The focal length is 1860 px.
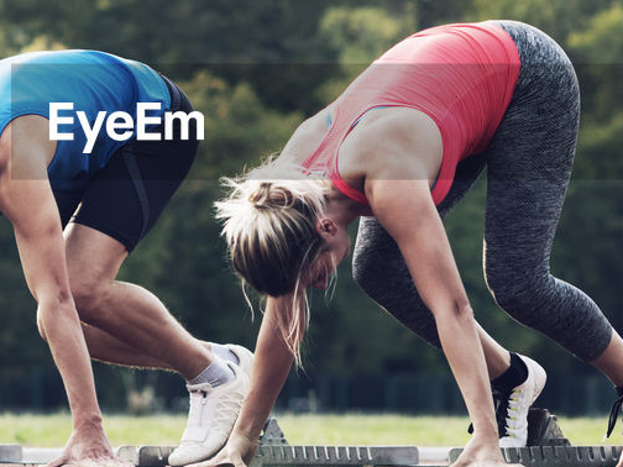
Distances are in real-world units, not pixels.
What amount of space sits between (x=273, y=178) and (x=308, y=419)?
14943 mm

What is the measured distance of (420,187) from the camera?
5.74 meters

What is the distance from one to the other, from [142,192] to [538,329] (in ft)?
5.12

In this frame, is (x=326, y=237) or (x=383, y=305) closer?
(x=326, y=237)

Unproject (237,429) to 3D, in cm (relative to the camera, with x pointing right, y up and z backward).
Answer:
(-25, -67, -643)

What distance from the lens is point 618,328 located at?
50.3 meters

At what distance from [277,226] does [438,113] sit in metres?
0.80

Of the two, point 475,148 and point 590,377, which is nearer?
point 475,148

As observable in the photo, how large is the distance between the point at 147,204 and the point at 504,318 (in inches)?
1529

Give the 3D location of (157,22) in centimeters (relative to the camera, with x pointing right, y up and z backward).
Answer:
(-415, 569, -4979)

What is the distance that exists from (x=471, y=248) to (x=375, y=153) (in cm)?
3923

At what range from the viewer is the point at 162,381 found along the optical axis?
50.1 metres

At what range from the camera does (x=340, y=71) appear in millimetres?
49321

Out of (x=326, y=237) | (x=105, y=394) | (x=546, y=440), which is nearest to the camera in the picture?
(x=326, y=237)

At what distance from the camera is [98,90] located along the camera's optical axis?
6.84 m

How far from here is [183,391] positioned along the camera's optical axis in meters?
49.4

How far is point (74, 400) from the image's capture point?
6.22m

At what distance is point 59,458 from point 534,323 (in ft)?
5.72

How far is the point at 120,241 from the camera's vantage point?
6881 millimetres

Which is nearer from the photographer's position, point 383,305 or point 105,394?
point 383,305

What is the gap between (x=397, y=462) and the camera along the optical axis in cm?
725

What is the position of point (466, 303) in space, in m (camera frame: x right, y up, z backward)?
(0.48, -0.22, -5.81)

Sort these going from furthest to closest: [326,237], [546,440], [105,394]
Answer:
[105,394] > [546,440] > [326,237]
